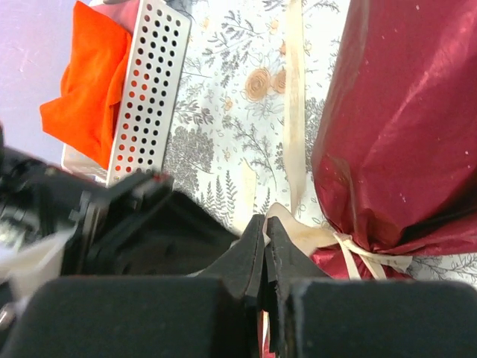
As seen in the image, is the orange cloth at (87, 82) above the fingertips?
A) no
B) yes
B
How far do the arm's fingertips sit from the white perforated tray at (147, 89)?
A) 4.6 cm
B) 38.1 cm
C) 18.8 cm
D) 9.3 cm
B
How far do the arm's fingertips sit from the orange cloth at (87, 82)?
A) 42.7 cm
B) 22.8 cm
A
